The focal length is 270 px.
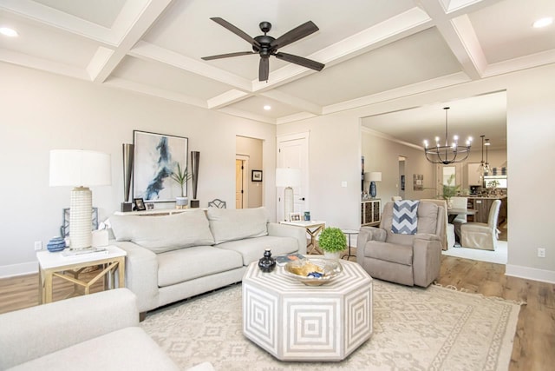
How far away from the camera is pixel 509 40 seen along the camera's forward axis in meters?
2.99

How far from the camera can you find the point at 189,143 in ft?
16.4

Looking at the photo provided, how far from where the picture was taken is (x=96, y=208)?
3.93 meters

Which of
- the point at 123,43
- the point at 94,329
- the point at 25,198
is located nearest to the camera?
the point at 94,329

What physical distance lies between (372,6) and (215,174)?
3830 mm

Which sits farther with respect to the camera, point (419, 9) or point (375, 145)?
point (375, 145)

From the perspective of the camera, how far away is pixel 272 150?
6.54 metres

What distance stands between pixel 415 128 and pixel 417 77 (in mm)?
3697

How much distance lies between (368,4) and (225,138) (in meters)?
3.68

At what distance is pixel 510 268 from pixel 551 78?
2.38 meters

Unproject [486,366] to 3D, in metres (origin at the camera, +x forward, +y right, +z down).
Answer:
(1.74, 1.32, 1.15)

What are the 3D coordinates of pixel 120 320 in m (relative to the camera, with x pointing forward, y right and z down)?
(1.34, -0.76, 0.66)

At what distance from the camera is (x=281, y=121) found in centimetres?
640

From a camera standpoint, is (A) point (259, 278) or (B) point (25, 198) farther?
(B) point (25, 198)

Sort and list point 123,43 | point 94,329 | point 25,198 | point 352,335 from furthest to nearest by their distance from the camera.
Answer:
point 25,198, point 123,43, point 352,335, point 94,329

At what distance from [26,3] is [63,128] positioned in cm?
169

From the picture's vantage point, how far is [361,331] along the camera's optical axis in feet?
6.19

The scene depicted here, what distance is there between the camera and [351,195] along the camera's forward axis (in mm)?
5207

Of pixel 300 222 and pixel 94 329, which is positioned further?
pixel 300 222

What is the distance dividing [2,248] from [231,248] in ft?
9.23

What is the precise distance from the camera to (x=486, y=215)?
6984 millimetres

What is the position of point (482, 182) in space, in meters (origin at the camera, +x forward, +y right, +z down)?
(10.28, 7.69, -0.13)

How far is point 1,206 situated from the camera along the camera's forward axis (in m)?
3.30
